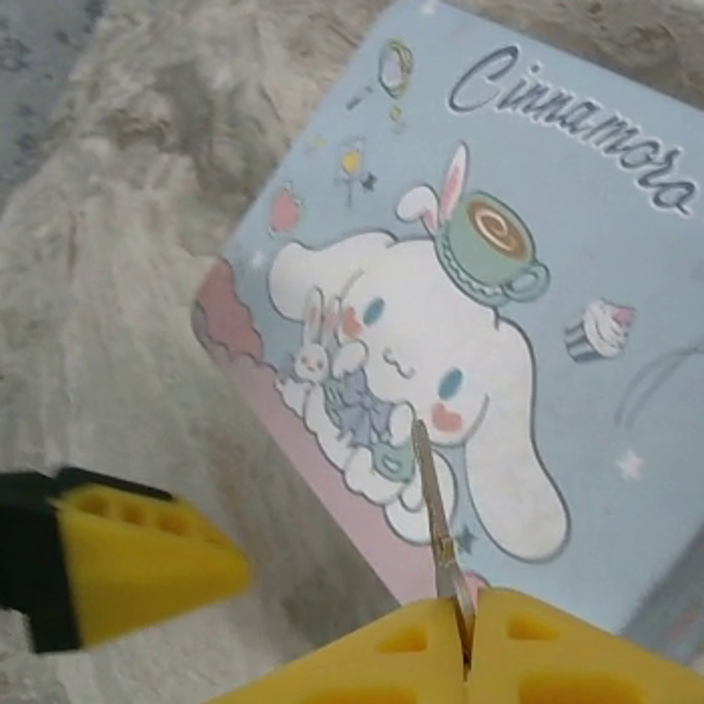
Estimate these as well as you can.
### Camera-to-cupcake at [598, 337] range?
169 millimeters

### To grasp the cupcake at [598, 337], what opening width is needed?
13 millimeters

